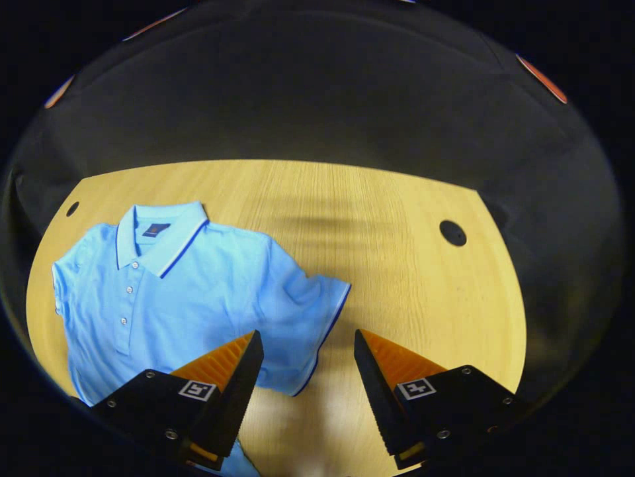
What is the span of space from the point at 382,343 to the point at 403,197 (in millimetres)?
249

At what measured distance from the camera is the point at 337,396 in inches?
5.56

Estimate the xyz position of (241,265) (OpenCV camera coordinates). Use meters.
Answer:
(-0.079, 0.032, 0.210)

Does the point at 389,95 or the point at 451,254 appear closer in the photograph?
the point at 389,95

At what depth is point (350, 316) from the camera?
19.2 centimetres

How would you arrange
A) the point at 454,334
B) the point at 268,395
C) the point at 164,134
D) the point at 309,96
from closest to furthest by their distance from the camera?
the point at 268,395, the point at 454,334, the point at 309,96, the point at 164,134

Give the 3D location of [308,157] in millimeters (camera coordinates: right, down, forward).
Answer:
(-13, -147, 316)

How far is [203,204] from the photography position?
0.27 metres

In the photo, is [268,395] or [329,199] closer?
[268,395]

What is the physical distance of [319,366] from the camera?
0.16m

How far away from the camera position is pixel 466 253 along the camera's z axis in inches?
9.73

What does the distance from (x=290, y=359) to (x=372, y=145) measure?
0.32m

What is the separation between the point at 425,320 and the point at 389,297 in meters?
0.05

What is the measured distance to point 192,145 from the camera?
0.910ft

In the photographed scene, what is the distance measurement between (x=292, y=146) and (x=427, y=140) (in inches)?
7.87

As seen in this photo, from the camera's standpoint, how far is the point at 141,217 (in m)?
0.24

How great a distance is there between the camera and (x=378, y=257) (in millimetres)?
234

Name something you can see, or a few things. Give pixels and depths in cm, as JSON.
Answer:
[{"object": "wooden table", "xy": [409, 278], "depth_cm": 22.0}]
